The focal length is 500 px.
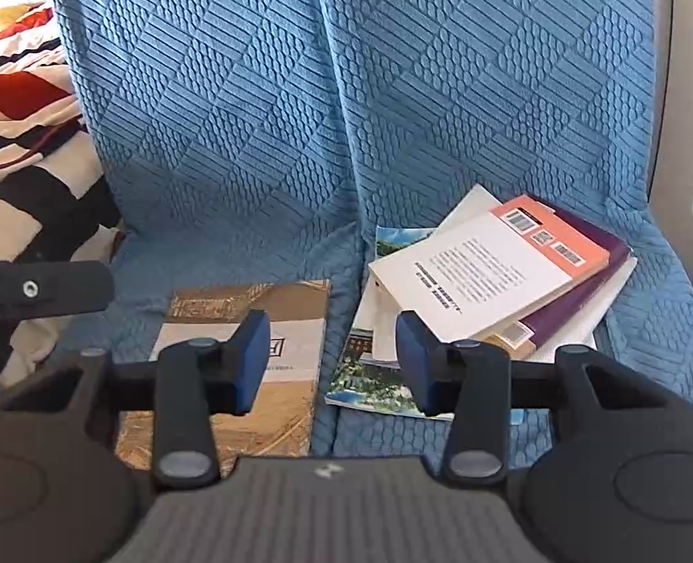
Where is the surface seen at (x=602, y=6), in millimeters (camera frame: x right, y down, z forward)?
(263, -265, 390)

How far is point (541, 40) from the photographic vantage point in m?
0.427

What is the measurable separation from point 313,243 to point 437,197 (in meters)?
0.166

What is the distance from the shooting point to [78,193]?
622mm

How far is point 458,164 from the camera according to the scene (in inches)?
20.74

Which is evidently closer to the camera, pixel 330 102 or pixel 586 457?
pixel 586 457

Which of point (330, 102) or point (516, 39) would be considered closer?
point (516, 39)

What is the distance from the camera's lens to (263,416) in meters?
0.432

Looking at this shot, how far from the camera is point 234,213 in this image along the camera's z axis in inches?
24.75

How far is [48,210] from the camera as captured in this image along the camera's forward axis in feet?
1.879

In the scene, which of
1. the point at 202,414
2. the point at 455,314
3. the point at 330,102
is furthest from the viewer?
the point at 330,102

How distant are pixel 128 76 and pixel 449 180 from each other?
41.4cm

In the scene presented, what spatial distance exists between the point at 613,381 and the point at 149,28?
59.3 centimetres

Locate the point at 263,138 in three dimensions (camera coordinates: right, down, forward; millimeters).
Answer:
(-98, -168, 560)

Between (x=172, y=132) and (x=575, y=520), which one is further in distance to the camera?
(x=172, y=132)

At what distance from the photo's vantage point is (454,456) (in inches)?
2.51

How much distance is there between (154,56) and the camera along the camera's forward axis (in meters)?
0.516

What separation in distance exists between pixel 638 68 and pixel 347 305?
40.7cm

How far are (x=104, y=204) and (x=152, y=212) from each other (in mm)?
94

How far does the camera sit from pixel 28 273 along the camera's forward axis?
0.116 metres

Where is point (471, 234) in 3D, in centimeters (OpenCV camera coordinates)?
(13.1, -4.7, 50.3)

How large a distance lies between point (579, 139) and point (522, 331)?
9.16 inches

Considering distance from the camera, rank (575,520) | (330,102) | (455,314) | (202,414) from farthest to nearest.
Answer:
1. (330,102)
2. (455,314)
3. (202,414)
4. (575,520)
